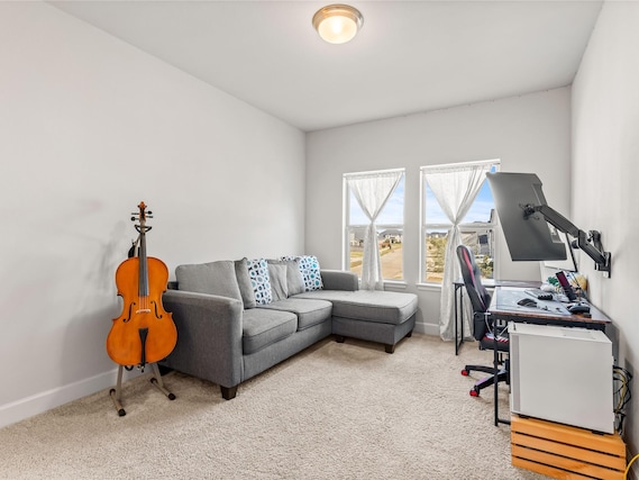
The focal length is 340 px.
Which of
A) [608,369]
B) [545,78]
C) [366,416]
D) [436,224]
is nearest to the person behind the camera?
[608,369]

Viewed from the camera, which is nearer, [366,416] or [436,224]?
[366,416]

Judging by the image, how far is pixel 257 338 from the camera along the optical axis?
2.58 meters

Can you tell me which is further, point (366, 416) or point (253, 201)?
point (253, 201)

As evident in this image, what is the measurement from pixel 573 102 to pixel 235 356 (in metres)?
3.83

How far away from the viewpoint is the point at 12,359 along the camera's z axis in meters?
2.15

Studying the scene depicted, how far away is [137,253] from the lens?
2.68 m

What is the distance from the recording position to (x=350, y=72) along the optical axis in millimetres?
3147

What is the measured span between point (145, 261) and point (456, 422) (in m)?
2.30

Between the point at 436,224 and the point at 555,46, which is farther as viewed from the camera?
the point at 436,224

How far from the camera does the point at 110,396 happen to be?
2446 millimetres

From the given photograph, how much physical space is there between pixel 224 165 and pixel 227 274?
1.23m

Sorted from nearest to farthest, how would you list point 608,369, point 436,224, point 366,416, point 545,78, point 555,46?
point 608,369, point 366,416, point 555,46, point 545,78, point 436,224

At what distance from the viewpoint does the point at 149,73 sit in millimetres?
2924

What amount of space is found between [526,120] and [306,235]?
9.99 ft

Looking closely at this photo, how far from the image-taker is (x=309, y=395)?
2497 mm

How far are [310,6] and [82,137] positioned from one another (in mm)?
1857

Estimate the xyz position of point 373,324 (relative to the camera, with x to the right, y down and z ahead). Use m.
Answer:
(0.55, 0.85, 3.41)

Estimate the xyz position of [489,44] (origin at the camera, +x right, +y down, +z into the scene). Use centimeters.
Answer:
(135, -156, 268)

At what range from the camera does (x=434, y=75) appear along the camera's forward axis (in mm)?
3193

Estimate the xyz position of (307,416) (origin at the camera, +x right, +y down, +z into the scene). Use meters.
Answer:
(-0.08, 1.15, 2.20)

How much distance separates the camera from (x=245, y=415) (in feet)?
7.27

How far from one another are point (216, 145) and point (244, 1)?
1558mm
